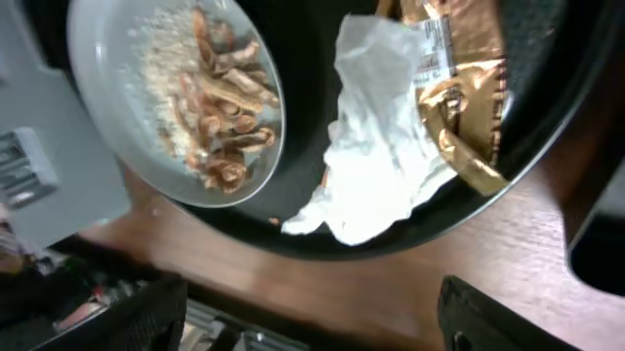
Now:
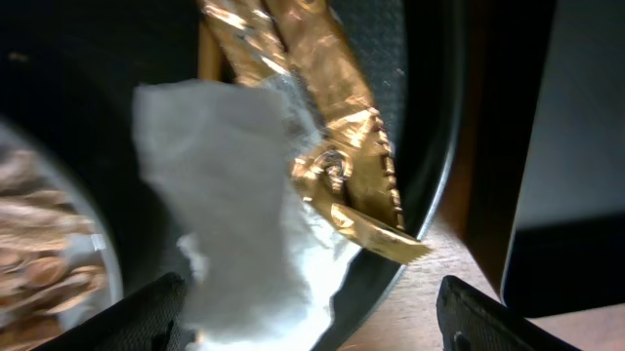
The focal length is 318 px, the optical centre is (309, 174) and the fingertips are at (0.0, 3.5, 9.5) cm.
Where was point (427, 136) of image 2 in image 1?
[551, 100]
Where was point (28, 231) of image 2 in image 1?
[246, 95]
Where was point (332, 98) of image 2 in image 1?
[469, 45]
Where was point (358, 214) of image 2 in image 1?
[460, 141]
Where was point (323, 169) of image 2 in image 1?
[444, 100]
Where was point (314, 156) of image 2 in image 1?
[441, 89]
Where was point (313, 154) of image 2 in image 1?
[440, 87]
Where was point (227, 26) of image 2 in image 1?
out of view
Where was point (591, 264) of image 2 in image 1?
out of view
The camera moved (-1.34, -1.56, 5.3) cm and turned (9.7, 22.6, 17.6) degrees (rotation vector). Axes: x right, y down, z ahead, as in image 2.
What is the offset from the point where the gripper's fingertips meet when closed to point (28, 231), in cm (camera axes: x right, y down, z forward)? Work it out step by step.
Match in image 1: (246, 95)
Lens distortion: small
With the camera's turn undone = (246, 95) rotated by (-9.7, -22.6, -17.6) degrees = (84, 188)
Shift in x = 84 - 28 = 56 px
Pixels from centre = 84 - 309 = -225 px
Depth = (focal length · move right - pixels from centre · move ahead) / shift = (318 · (-1.34) - (-225) · 5.3) / 56 = (-426.12 - (-1192.5)) / 56 = 766.38 / 56 = 13.7 cm
Right of the camera ≈ -12.3 cm
Down from the camera ≈ 2.5 cm
From the fingertips = (right, down, depth) - fingertips = (-12.3, 2.5, 13.7) - (0.0, 3.5, 9.5) = (-12.3, -1.0, 4.2) cm
Between the fingers? no
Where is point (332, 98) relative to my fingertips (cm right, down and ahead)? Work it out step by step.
Match in image 1: (469, 45)
Lens distortion: small
With the camera's turn undone = (469, 45) rotated by (-9.7, -22.6, -17.6) degrees = (298, 94)
Shift in x = 298 - 332 = -34 px
Pixels from centre = 298 - 309 = -11 px
Depth = (focal length · move right - pixels from centre · move ahead) / shift = (318 · (-1.34) - (-11) · 5.3) / (-34) = (-426.12 - (-58.3)) / (-34) = -367.82 / (-34) = 10.8 cm
Right of the camera = (x - centre x) · depth / focal length = (332 - 309) · 10.8 / 318 = 0.8 cm
Down from the camera = (y - centre y) · depth / focal length = (98 - 174) · 10.8 / 318 = -2.6 cm
From the fingertips = (right, down, depth) - fingertips = (0.8, -2.6, 10.8) - (0.0, 3.5, 9.5) = (0.8, -6.1, 1.3) cm
Between the fingers? no
